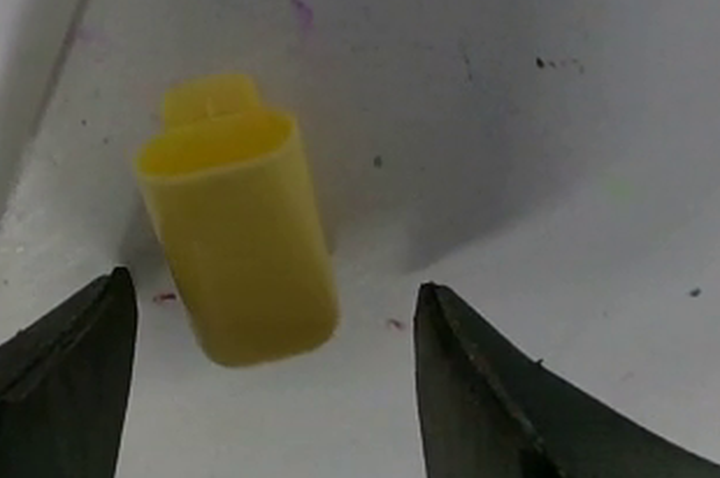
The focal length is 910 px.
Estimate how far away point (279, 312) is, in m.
0.138
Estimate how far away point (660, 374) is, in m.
0.184
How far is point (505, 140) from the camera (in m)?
0.146
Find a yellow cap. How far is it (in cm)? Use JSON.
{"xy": [224, 175], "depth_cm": 12.3}
